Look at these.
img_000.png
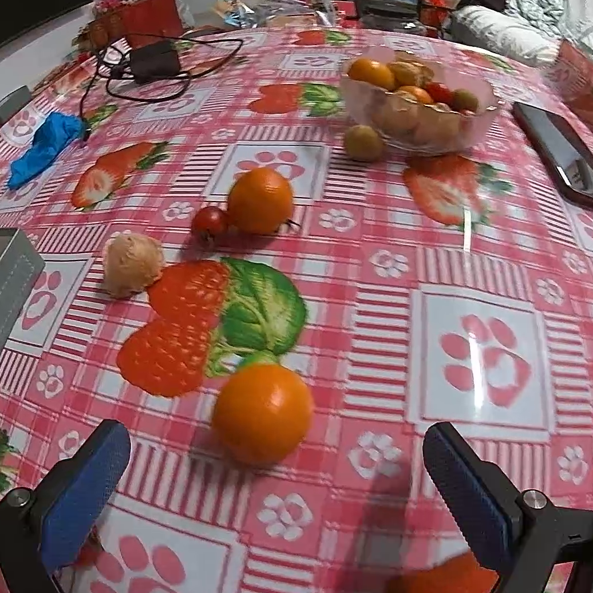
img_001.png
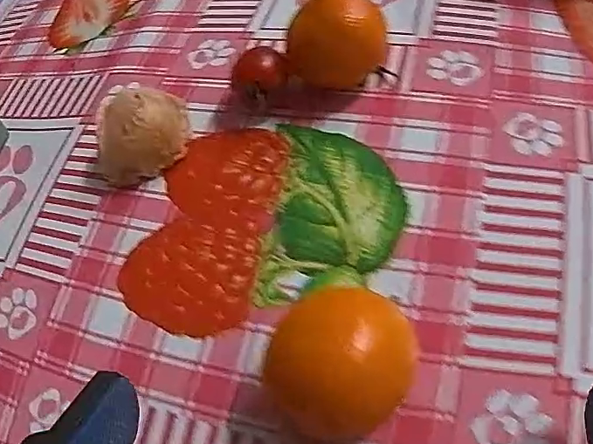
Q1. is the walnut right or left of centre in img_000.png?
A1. Left

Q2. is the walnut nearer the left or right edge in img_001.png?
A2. Left

